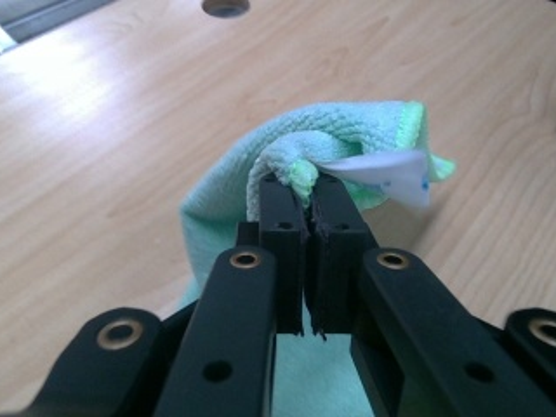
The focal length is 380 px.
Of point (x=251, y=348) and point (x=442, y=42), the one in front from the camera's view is point (x=251, y=348).
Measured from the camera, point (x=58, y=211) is 24.4 centimetres away.
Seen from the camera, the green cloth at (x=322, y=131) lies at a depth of 13.6 centimetres.
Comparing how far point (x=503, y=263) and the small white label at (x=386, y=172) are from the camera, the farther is point (x=503, y=263).
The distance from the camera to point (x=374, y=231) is 24.5 centimetres.
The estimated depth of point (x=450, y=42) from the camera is 36.0 centimetres.
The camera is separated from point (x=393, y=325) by 6.4 centimetres.
